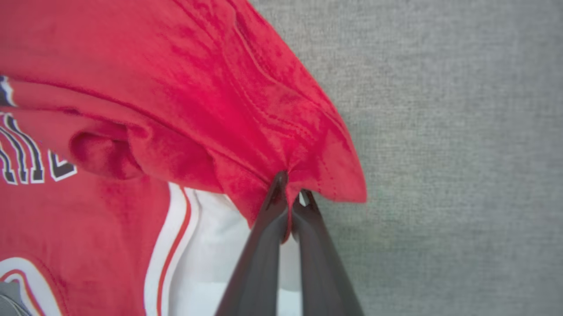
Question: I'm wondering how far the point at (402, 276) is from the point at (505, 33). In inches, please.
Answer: About 4.6 inches

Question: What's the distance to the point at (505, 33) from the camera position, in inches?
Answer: About 3.2 inches

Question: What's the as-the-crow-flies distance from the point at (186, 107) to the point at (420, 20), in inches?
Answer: About 4.3 inches

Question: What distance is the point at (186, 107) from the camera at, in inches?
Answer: About 4.0 inches

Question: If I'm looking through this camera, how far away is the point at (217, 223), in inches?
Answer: About 4.4 inches

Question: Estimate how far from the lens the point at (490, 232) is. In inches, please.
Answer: About 3.7 inches

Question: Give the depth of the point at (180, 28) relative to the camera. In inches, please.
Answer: About 3.9 inches

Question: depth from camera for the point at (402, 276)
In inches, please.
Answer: About 4.2 inches

